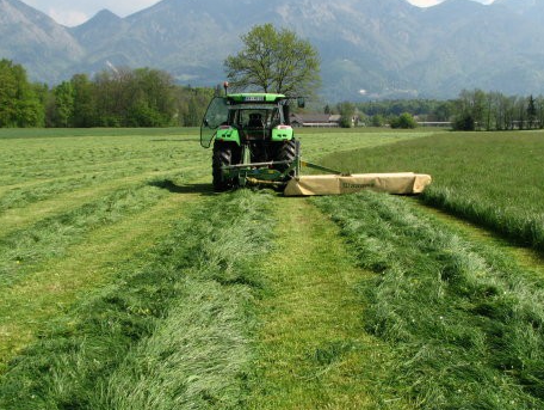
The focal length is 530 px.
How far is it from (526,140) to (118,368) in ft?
148

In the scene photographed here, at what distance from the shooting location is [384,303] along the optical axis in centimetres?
477

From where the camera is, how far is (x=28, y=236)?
8163 mm

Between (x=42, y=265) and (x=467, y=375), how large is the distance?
527cm

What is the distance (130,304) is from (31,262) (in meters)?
2.53

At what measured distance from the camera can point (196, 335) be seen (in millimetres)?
4130

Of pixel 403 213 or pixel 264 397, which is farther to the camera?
pixel 403 213

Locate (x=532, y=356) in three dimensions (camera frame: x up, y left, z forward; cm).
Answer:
(-104, -178, 360)

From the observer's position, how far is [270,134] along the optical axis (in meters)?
13.5

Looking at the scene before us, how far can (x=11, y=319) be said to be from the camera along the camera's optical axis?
489cm

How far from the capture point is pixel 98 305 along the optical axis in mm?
5064

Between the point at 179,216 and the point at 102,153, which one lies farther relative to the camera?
the point at 102,153

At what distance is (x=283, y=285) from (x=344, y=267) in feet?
3.14

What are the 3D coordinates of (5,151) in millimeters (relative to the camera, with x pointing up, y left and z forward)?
(3253, 16051, 32458)

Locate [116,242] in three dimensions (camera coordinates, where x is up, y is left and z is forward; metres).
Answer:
(-0.55, 2.32, 8.03)

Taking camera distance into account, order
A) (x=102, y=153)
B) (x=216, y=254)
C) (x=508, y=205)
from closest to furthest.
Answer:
1. (x=216, y=254)
2. (x=508, y=205)
3. (x=102, y=153)

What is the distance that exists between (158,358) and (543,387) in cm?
250

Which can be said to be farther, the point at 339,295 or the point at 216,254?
the point at 216,254

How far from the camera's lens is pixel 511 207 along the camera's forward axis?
29.7 ft

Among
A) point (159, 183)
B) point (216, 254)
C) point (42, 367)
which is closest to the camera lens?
point (42, 367)

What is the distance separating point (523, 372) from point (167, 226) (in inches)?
263

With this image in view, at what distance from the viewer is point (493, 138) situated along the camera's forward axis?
49.9 meters

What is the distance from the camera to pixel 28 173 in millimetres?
18636
